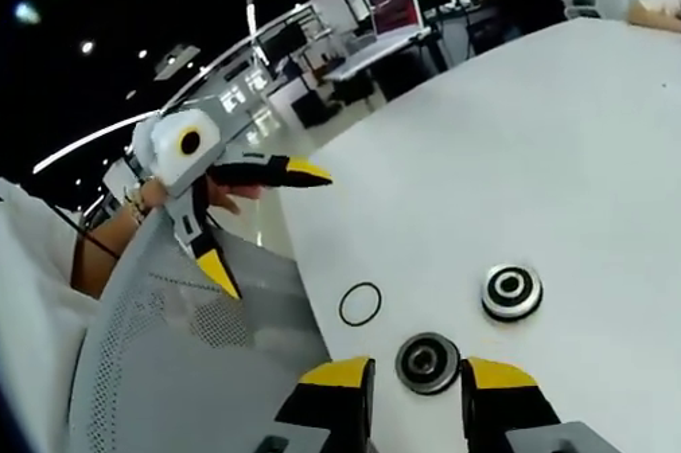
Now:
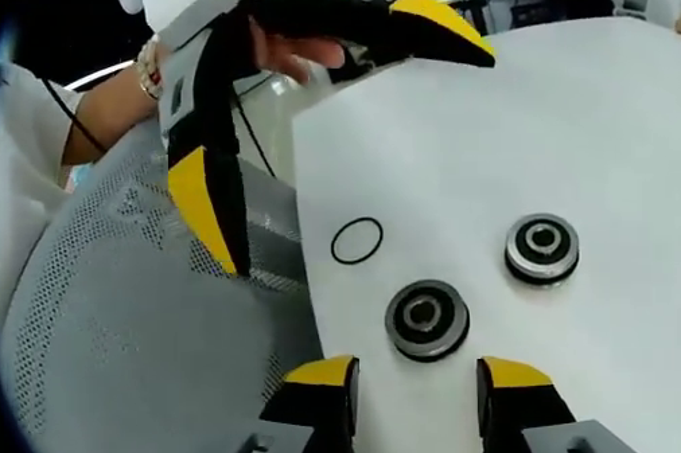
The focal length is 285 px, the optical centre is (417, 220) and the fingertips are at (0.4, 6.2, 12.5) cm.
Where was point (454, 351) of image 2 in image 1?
[451, 384]
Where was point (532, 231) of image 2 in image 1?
[500, 280]
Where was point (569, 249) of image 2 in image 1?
[532, 290]
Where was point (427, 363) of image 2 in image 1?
[432, 396]
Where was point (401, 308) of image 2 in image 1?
[406, 358]
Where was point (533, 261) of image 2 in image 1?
[503, 305]
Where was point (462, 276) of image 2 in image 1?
[450, 323]
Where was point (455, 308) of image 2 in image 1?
[447, 353]
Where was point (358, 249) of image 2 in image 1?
[363, 311]
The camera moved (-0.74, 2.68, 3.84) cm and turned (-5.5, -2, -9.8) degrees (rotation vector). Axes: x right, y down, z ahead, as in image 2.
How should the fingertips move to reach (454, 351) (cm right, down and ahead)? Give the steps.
Same point in image 1: (451, 384)
Lens distortion: too large to triangulate
Depth by eye: about 13.5 cm
Right of the camera: about 1.9 cm
Down from the camera: about 6.8 cm
From the fingertips = (right, down, depth) - fingertips = (1.9, 6.8, 13.5) - (0.4, 6.2, 12.5) = (1.5, 0.6, 1.0) cm
Between the fingers? maybe
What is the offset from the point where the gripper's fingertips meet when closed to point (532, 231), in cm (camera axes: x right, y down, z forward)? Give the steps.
Same point in image 1: (500, 280)
Lens distortion: too large to triangulate
Depth by eye: about 14.7 cm
Right of the camera: about 6.3 cm
Down from the camera: about 0.6 cm
From the fingertips = (right, down, depth) - fingertips = (6.3, 0.6, 14.7) - (0.4, 6.2, 12.5) = (5.9, -5.6, 2.2) cm
Between the fingers? no
